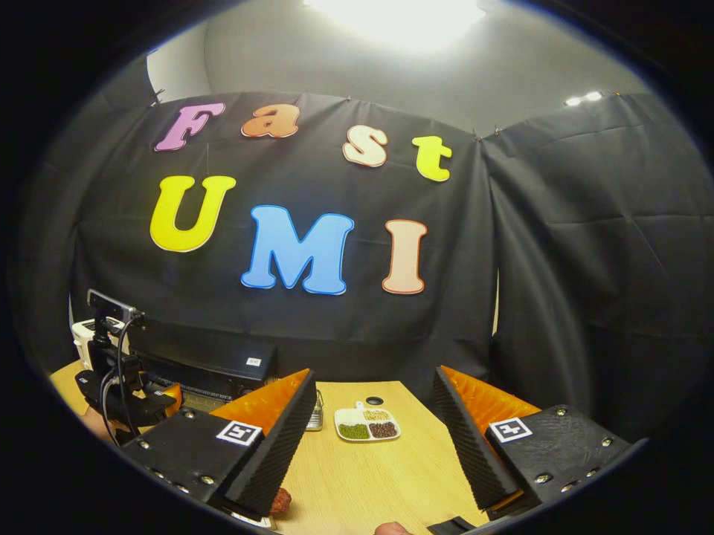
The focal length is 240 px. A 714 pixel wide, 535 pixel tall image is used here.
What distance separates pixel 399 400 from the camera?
1.938 feet

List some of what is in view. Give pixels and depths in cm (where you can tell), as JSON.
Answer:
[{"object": "oven", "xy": [213, 360], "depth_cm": 38.8}, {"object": "wooden table", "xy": [376, 475]}, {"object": "dish", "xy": [367, 424], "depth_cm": 44.0}]

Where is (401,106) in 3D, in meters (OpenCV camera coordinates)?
(0.207, -0.935, 0.941)

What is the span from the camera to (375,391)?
0.651 metres

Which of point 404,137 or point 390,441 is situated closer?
point 390,441

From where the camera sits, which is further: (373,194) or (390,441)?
(373,194)

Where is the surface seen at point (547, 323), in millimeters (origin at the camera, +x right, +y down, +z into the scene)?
(622, 208, 582)

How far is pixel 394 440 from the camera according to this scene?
394 millimetres

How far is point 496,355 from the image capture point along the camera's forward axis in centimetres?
75.1

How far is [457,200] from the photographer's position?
865 millimetres

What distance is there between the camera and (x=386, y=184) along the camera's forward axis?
800mm

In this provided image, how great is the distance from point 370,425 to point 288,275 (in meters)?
0.528

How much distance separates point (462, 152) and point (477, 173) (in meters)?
0.142

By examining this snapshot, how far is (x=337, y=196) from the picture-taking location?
0.755m

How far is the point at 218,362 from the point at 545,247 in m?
1.023

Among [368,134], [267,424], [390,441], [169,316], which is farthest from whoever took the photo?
[368,134]

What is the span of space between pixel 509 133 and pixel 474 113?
39.4 cm

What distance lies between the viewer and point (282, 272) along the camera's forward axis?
0.708 meters
